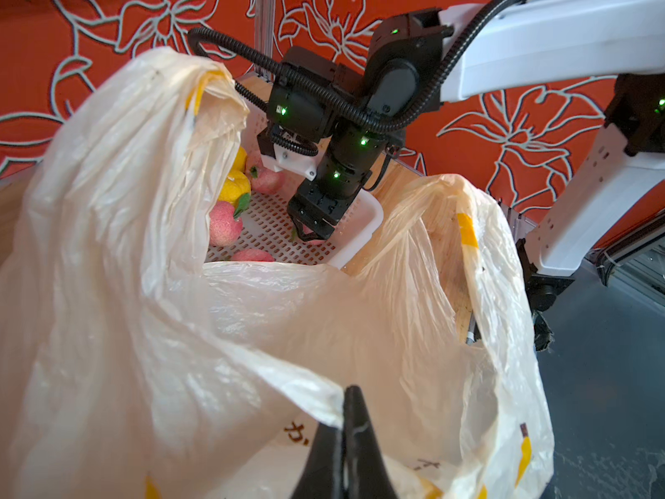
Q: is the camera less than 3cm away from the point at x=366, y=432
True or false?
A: false
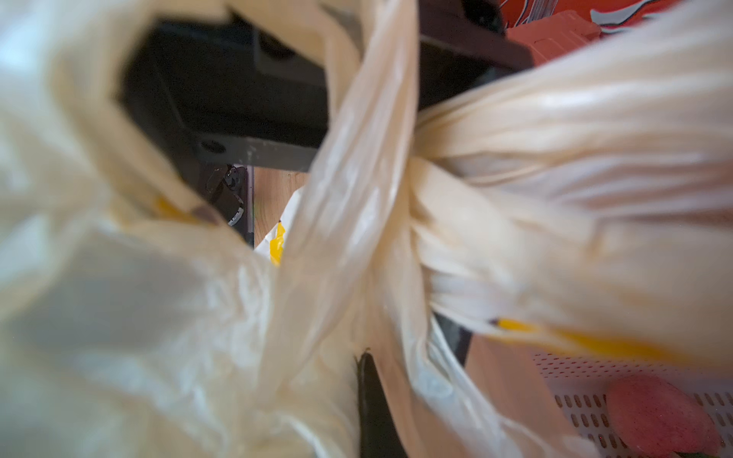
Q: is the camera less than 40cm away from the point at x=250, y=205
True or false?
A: false
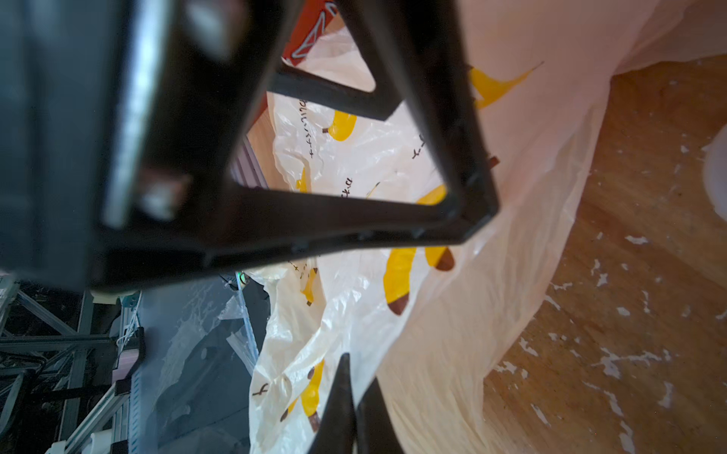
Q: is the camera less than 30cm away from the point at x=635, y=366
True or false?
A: true
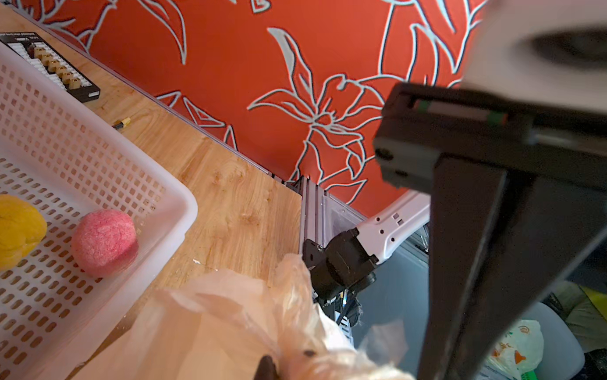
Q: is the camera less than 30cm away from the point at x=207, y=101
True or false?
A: false
